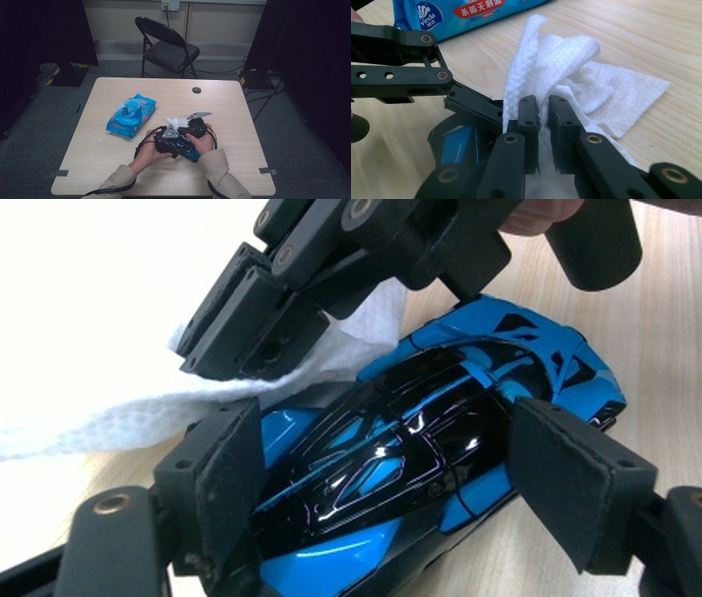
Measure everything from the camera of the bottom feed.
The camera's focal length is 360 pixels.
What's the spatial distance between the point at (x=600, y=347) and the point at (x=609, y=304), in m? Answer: My estimate is 0.031 m.
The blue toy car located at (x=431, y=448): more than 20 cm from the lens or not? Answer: no
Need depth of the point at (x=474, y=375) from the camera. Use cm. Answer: Roughly 10.0 cm from the viewpoint.
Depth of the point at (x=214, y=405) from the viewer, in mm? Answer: About 94 mm.
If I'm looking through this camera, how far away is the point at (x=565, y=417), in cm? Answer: Looks like 7.2 cm.
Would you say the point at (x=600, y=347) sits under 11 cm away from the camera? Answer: no
